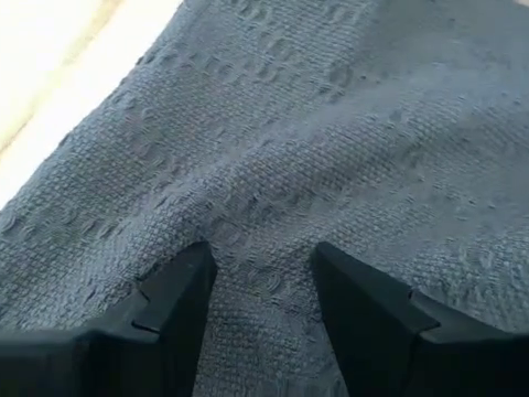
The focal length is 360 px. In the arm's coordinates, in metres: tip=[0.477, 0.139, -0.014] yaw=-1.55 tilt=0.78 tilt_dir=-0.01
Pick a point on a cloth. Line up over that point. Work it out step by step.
Cloth: at (358, 125)
Spot straight below the gripper: (264, 267)
Error right in the image ≈ 0.034 m
Error up in the image ≈ 0.049 m
Image right, in the arm's axes = (cos(yaw), sin(yaw)) = (cos(-1.55), sin(-1.55)) = (0.021, -1.000)
Image up, in the arm's axes = (-sin(yaw), cos(yaw)) = (1.000, 0.021)
Move = error right × image right + error up × image up = 0.034 × (0.021, -1.000) + 0.049 × (1.000, 0.021) = (0.050, -0.033) m
New position = tip + move = (0.477, 0.139) + (0.050, -0.033) = (0.527, 0.106) m
Length of the move = √(0.050² + (-0.033)²) = 0.060 m
Already lined up (within 0.02 m)? 0.060 ≥ 0.02, so no
